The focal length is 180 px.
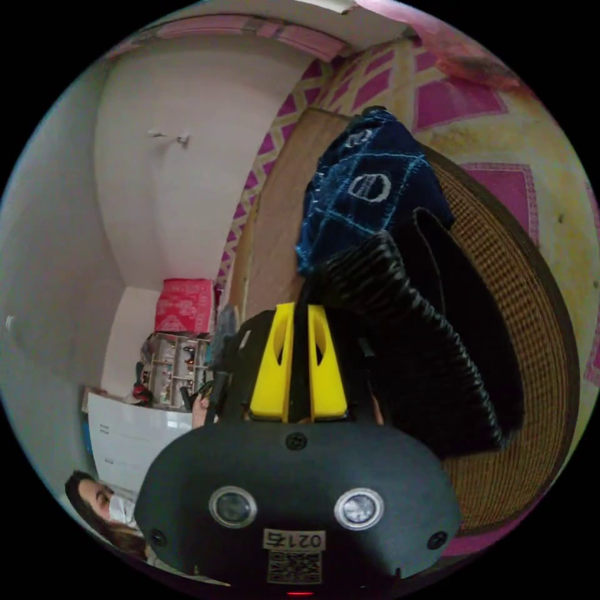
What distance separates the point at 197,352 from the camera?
3002mm

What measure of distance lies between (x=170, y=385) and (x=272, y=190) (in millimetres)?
3517

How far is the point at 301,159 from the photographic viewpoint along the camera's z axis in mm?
708

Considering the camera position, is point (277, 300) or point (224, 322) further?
point (224, 322)

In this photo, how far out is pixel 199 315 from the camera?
9.640ft

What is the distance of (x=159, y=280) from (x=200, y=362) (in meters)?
1.888

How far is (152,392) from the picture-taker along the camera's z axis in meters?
2.315

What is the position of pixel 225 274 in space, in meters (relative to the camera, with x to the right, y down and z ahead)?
(-1.415, -0.583, 3.050)

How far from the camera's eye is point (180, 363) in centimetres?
283.1

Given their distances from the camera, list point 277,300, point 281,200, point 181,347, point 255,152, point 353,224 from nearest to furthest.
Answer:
point 353,224 < point 277,300 < point 281,200 < point 255,152 < point 181,347

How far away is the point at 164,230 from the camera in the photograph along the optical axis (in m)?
2.034

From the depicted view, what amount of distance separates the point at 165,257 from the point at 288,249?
3054 millimetres

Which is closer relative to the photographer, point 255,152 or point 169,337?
point 255,152

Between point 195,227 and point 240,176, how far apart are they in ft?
3.332

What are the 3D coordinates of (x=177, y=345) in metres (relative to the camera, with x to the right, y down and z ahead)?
(-2.411, 0.758, 2.897)

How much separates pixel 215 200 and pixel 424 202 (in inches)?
94.00

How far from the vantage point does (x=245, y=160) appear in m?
1.458

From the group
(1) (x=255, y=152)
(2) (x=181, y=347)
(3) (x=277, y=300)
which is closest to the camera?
(3) (x=277, y=300)

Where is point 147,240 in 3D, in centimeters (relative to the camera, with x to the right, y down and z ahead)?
(-248.2, -104.0, 209.2)

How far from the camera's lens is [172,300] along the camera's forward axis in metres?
2.844

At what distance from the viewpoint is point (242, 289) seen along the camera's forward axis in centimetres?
126.0

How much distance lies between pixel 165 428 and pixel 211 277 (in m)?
2.749

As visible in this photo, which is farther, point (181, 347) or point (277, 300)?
point (181, 347)
